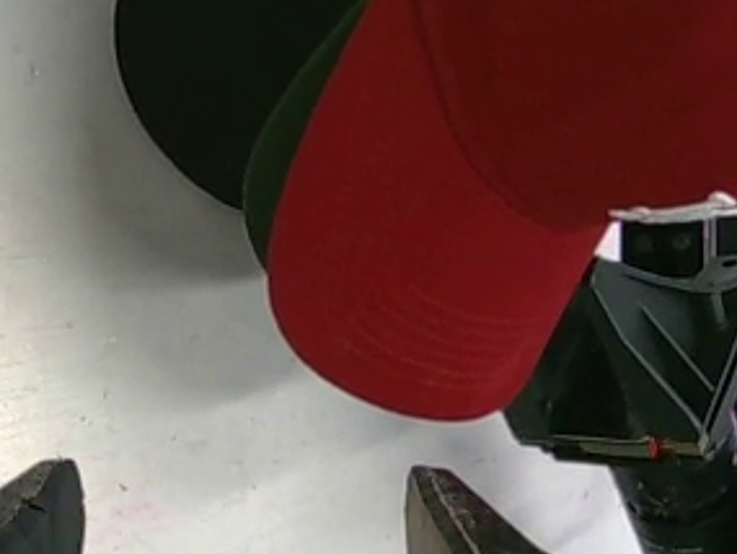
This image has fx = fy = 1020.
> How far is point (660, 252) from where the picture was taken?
about 41.4 centimeters
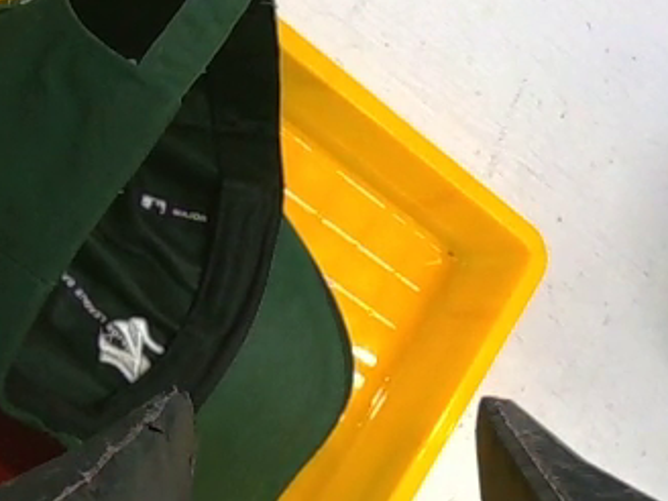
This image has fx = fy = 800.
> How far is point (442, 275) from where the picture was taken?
about 44.9 centimeters
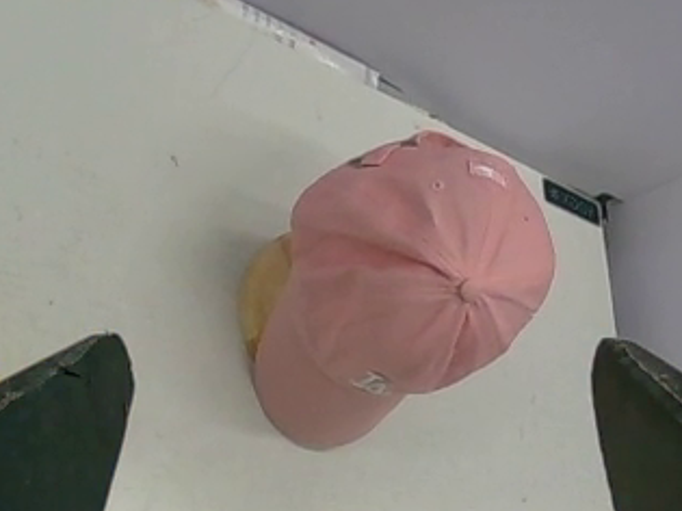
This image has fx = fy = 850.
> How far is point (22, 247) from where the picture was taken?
about 60.0 centimeters
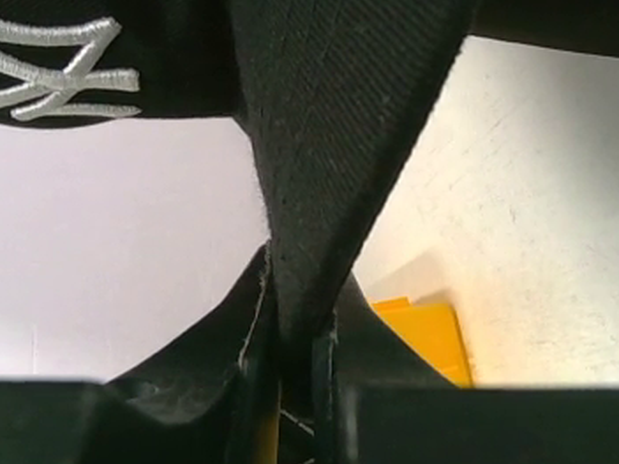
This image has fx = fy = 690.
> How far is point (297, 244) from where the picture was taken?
about 9.8 centimeters
